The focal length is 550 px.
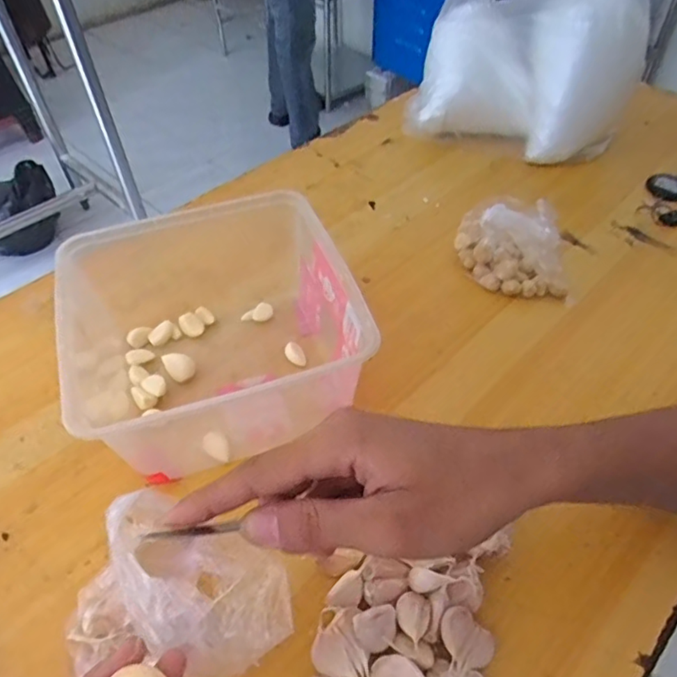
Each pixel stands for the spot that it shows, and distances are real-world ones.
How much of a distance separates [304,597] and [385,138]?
56.5 centimetres

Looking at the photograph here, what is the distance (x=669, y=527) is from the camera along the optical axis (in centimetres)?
36.7

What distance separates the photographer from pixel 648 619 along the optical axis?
0.34 m

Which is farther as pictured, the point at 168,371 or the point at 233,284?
the point at 233,284

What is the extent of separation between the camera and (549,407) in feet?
1.54

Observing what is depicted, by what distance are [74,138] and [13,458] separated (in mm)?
2130

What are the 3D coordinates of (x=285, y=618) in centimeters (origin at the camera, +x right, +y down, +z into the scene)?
(-3.0, 16.1, 31.2)

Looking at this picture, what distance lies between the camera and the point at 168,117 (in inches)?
94.78

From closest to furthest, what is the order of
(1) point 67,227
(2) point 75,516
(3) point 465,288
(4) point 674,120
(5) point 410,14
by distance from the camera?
1. (2) point 75,516
2. (3) point 465,288
3. (4) point 674,120
4. (5) point 410,14
5. (1) point 67,227

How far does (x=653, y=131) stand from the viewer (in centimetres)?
72.9

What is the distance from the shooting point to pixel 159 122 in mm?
2394

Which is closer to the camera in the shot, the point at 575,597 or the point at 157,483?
the point at 575,597

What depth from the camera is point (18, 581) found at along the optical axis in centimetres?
35.9

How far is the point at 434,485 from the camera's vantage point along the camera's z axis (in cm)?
22.9

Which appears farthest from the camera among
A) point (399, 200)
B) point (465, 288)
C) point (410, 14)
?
point (410, 14)

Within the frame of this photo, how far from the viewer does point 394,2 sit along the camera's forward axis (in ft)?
5.24

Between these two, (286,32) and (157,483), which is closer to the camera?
(157,483)

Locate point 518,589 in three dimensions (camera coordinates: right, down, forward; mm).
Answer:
(116, 162, 348)

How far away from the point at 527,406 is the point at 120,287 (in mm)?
411

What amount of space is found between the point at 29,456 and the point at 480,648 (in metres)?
0.35

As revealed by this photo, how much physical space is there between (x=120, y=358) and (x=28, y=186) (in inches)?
57.33

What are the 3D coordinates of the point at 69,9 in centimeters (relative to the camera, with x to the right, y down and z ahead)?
(-53.4, -65.2, 112.7)

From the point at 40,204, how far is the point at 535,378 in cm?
165.6
